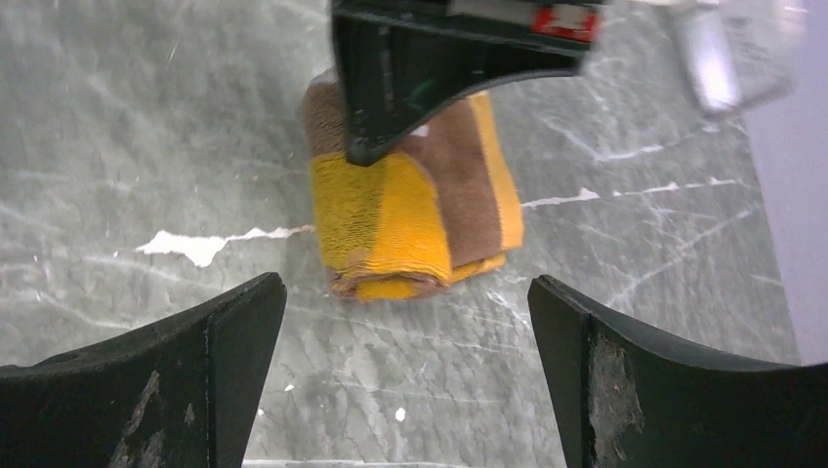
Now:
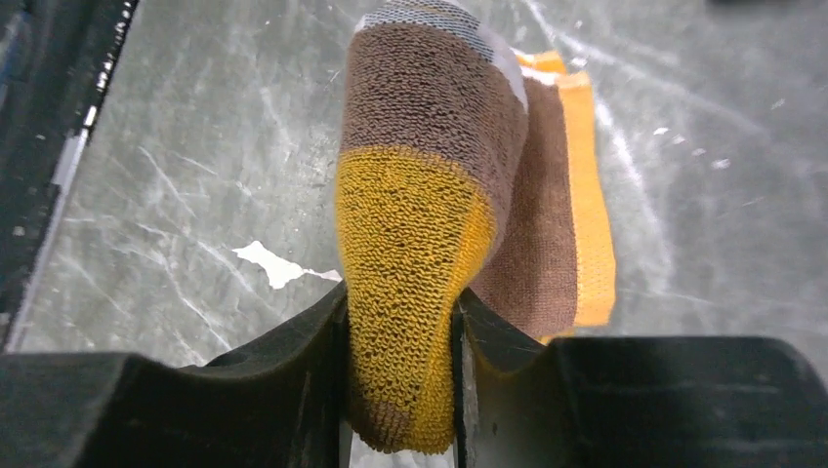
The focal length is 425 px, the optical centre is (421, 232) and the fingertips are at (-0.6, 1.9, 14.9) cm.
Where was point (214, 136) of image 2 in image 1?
[45, 139]
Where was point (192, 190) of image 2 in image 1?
[44, 206]
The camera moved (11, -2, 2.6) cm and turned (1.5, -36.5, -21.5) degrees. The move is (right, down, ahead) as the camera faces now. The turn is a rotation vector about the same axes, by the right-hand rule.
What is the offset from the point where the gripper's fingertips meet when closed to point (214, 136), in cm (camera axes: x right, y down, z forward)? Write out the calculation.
Match in image 1: (45, 139)
Lens distortion: small
Corrected for the turn = (45, 139) rotated by (-1.5, 36.5, 21.5) degrees = (421, 114)
Parallax in x = 421 - 214 = 207 px
Pixels from centre = 421 - 421 = 0 px
Depth = (focal length * move right - pixels from centre * move ahead) / parallax = (425 * 11 - 0 * 2.6) / 207 = (4675 - 0) / 207 = 4675 / 207 = 22.6 cm
Right of the camera = (x - centre x) * depth / focal length = (214 - 421) * 22.6 / 425 = -11.0 cm
Down from the camera = (y - centre y) * depth / focal length = (136 - 232) * 22.6 / 425 = -5.1 cm
From the fingertips = (right, down, depth) - fingertips = (-11.0, -5.1, 22.6) - (-0.6, 1.9, 14.9) = (-10.4, -7.0, 7.7) cm
Is that point where the fingertips would close? no
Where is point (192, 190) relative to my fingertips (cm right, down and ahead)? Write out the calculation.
Match in image 1: (44, 206)
Lens distortion: small
Corrected for the turn = (44, 206) rotated by (-1.5, 36.5, 21.5) degrees = (402, 163)
Parallax in x = 402 - 192 = 210 px
Pixels from centre = 402 - 421 = -19 px
Depth = (focal length * move right - pixels from centre * move ahead) / parallax = (425 * 11 - (-19) * 2.6) / 210 = (4675 - (-49.4)) / 210 = 4724.4 / 210 = 22.5 cm
Right of the camera = (x - centre x) * depth / focal length = (192 - 421) * 22.5 / 425 = -12.1 cm
Down from the camera = (y - centre y) * depth / focal length = (190 - 232) * 22.5 / 425 = -2.2 cm
From the fingertips = (right, down, depth) - fingertips = (-12.1, -2.2, 22.5) - (-0.6, 1.9, 14.9) = (-11.5, -4.1, 7.6) cm
Is that point where the fingertips would close? no
